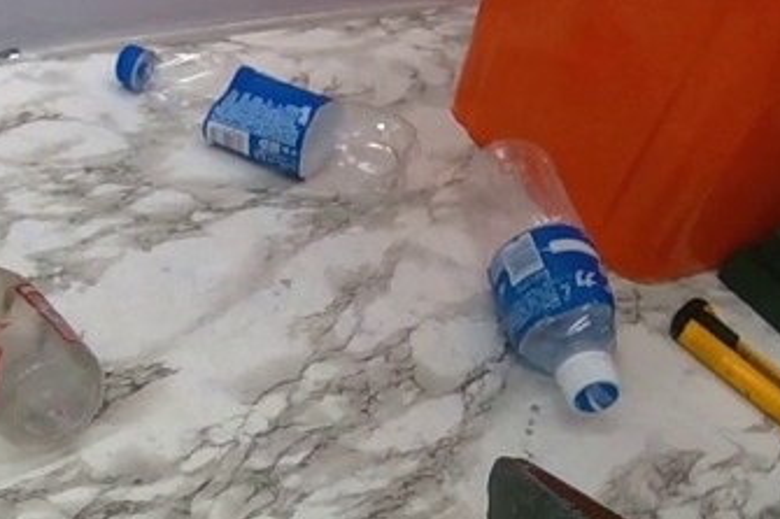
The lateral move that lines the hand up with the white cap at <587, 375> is 0.186m to the right.
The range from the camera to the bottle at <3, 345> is 0.427m.
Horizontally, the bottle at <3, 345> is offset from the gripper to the left.
